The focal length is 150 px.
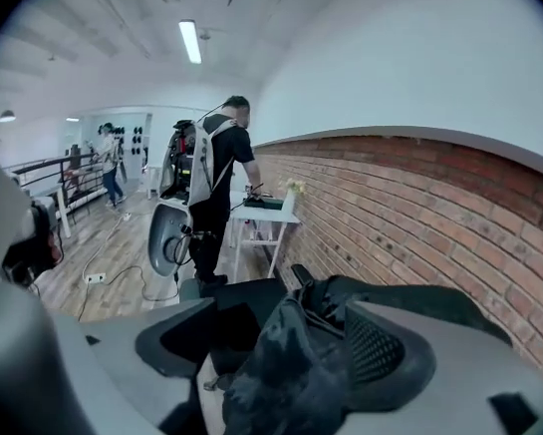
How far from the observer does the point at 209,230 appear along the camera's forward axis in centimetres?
104.9

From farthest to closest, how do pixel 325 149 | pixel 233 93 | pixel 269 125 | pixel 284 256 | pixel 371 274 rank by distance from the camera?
pixel 233 93 → pixel 269 125 → pixel 284 256 → pixel 325 149 → pixel 371 274

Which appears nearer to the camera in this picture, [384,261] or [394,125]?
[394,125]

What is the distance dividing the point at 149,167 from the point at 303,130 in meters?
3.472

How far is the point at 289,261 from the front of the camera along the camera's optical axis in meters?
1.376

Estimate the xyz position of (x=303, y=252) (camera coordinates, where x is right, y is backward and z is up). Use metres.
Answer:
(0.254, -1.165, -0.284)

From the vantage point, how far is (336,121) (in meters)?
0.731

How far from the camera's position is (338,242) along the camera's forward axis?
0.829 m

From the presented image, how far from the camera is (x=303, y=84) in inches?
44.48

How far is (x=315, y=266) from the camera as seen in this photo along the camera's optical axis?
1002 millimetres

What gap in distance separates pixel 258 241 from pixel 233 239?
89.1 cm

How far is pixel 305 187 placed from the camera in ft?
4.046

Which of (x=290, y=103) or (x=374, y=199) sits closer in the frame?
(x=374, y=199)

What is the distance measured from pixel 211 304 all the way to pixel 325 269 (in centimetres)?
96.0

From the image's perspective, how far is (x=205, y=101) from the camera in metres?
2.695

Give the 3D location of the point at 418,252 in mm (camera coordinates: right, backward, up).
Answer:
(547, -406, -128)

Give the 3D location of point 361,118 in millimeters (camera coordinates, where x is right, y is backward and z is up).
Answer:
(413, -568, 473)

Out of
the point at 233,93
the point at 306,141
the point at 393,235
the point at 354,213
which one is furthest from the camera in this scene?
the point at 233,93

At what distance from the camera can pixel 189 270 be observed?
4.488 ft

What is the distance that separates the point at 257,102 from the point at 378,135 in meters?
3.518

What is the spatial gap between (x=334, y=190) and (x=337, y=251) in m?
0.387

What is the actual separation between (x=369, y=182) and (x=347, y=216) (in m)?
0.221

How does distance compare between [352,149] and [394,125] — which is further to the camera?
[352,149]
